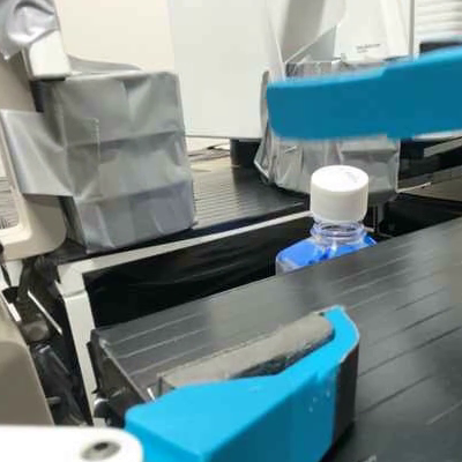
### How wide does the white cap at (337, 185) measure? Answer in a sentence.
The real width of the white cap at (337, 185) is roughly 3.9 centimetres.

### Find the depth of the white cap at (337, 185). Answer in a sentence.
Measured from the camera, the white cap at (337, 185) is 33.7 centimetres away.

